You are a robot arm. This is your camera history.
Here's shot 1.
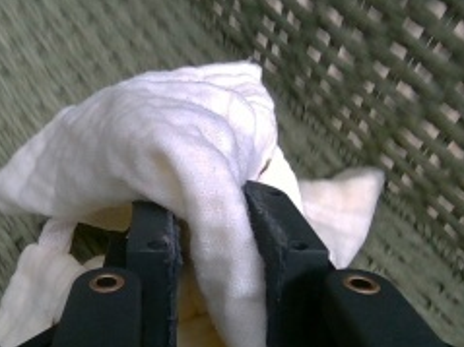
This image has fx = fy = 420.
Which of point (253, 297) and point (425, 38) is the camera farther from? Point (425, 38).
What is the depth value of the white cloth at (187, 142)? About 9.4 centimeters.
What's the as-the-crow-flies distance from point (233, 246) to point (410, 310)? About 3.4 centimeters.
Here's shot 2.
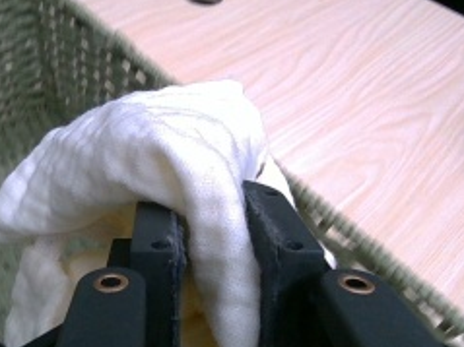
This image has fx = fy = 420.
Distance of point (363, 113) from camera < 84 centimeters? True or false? True.
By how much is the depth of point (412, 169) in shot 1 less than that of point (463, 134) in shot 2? 24.4 centimeters.
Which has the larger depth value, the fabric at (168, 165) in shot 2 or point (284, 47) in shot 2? Point (284, 47) in shot 2.
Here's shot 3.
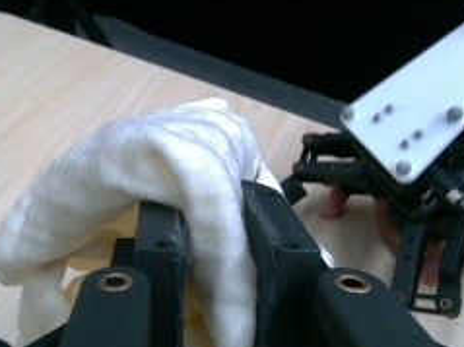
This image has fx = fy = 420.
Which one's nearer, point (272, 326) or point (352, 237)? Point (272, 326).
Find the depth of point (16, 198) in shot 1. About 14.5 centimeters.
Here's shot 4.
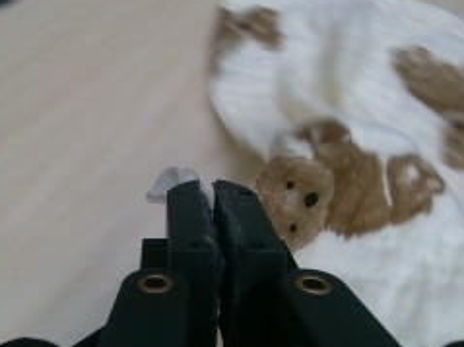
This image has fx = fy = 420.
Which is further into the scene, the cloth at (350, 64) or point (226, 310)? The cloth at (350, 64).
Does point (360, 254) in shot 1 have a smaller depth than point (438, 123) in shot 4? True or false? True.
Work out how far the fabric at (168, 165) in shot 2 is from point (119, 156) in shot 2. About 1.5 centimeters.
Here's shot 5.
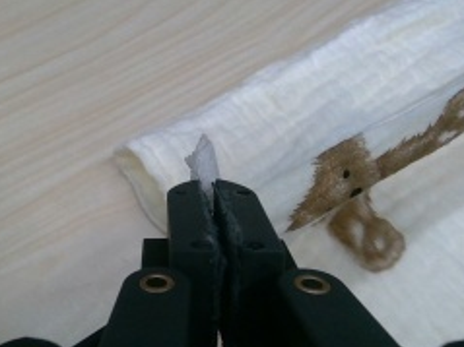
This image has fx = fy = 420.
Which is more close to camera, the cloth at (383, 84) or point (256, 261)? Point (256, 261).
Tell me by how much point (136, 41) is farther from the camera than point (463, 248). About 5.9 centimeters.
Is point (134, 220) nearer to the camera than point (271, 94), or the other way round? Point (134, 220).
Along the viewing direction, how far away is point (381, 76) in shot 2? About 46.6 centimeters.
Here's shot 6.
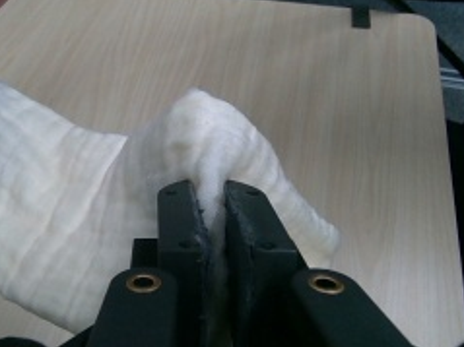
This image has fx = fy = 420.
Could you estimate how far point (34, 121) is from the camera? About 17.1 centimeters.
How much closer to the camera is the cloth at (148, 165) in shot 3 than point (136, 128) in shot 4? 11.5 centimeters.
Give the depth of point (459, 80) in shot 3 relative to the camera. About 21.7 centimeters.
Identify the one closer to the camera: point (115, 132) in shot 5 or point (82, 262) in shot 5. Point (82, 262) in shot 5.
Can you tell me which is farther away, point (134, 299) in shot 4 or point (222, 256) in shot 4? Point (222, 256) in shot 4.
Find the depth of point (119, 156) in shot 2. About 9.9 centimeters.
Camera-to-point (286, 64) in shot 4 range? About 24.1 centimeters.
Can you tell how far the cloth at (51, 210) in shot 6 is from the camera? About 15.5 centimeters.
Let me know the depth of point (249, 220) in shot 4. About 8.9 centimeters.
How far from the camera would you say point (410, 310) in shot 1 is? About 6.8 centimeters.
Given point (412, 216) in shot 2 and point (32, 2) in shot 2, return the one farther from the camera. Point (412, 216) in shot 2.
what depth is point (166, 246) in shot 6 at About 7.8 centimeters.
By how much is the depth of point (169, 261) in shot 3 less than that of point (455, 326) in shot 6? 25.2 centimeters.
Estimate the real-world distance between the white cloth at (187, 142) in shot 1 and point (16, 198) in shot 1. About 8.7 centimeters.
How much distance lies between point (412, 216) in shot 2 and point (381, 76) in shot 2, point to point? About 17.8 centimeters.
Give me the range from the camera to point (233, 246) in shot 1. About 8.9 centimeters.
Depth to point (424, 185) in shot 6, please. About 40.3 centimeters.
